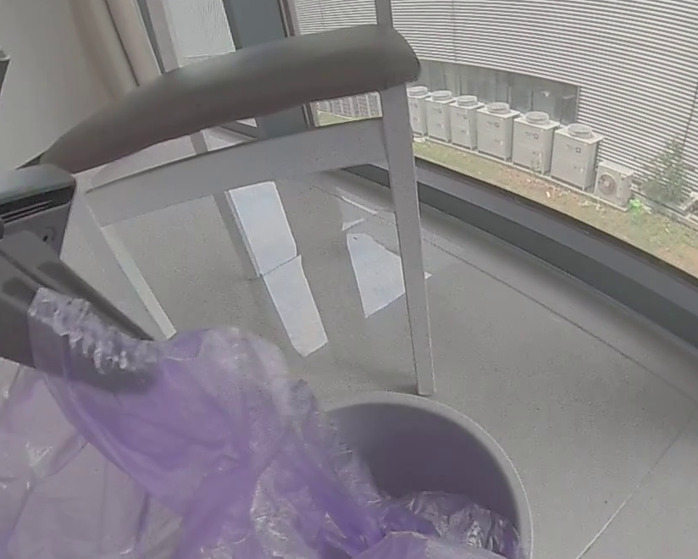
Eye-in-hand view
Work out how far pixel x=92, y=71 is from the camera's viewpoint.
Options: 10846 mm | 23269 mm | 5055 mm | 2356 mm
2356 mm
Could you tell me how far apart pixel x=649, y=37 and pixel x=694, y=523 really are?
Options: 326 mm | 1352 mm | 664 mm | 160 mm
664 mm
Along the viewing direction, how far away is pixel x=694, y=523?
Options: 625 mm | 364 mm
364 mm
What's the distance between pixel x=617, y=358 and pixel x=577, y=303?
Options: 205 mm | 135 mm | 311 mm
135 mm
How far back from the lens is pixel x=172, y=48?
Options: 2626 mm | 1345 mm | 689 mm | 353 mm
689 mm
